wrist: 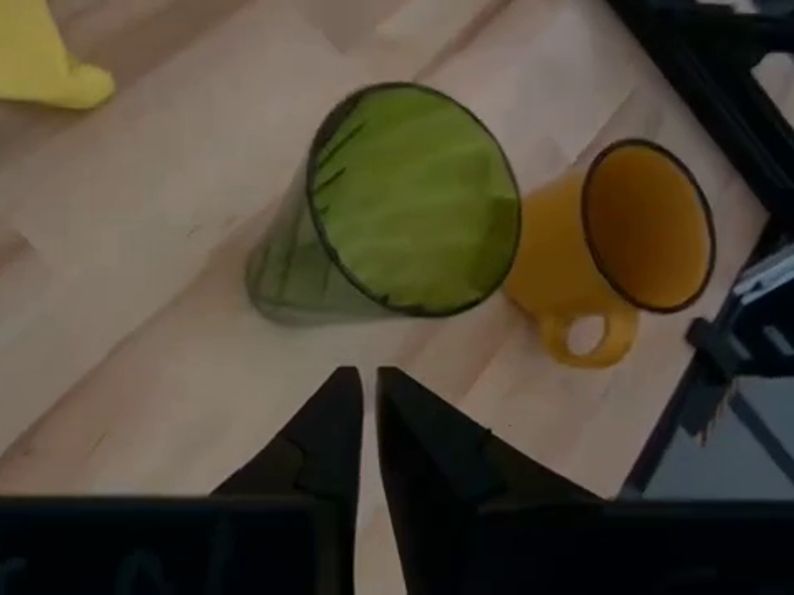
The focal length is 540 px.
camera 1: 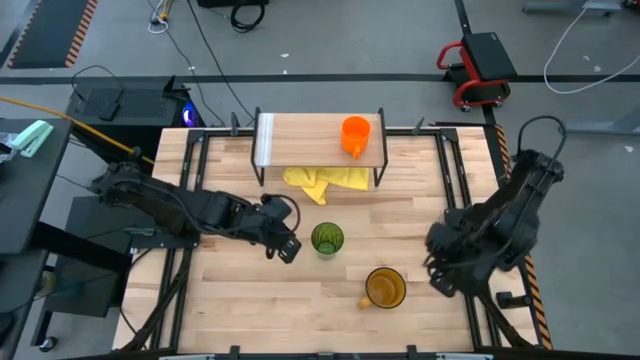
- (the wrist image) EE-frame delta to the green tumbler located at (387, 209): 2 centimeters right, 1 centimeter up, 17 centimeters forward.
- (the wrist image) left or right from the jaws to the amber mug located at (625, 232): Right.
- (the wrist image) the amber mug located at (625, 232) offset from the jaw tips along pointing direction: 28 centimeters.
